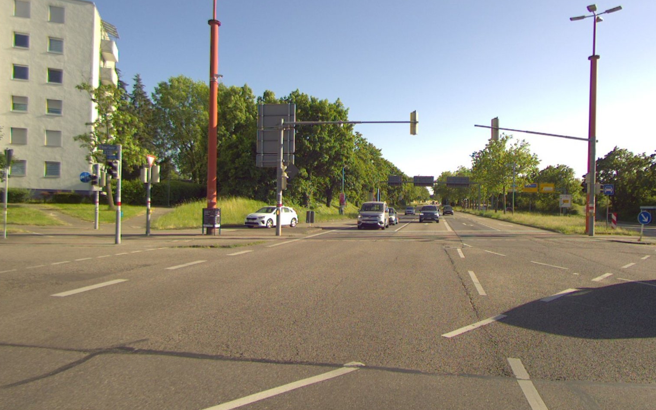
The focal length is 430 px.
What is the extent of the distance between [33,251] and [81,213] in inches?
731

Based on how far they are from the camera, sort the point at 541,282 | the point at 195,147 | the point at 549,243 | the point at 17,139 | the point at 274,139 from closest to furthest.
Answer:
the point at 541,282
the point at 549,243
the point at 274,139
the point at 17,139
the point at 195,147

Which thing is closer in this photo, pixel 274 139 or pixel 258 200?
pixel 274 139

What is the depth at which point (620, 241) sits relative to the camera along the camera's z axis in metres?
16.8

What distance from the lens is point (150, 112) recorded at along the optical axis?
7233 centimetres

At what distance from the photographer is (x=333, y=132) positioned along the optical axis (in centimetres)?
4785

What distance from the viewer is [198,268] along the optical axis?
922 centimetres

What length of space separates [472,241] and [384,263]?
7.39m

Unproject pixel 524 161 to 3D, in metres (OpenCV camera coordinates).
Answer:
(28.51, -5.99, 60.53)

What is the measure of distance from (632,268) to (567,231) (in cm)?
1309

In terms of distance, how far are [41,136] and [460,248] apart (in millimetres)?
40832

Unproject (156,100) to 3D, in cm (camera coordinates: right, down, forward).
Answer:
(-2970, -1750, 7477)

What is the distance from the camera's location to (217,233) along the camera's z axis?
18.7 m

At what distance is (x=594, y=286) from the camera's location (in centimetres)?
742

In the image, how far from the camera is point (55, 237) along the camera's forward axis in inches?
618

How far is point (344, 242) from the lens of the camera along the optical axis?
15871 millimetres

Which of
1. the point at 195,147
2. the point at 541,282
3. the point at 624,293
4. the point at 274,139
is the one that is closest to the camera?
the point at 624,293

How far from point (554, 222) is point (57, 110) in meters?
43.0

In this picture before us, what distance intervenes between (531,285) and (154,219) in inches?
933

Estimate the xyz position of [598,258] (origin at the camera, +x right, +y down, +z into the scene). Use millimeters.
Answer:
(7518, 1421, 11588)

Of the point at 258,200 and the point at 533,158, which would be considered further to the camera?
the point at 533,158

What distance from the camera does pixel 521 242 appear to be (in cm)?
1624
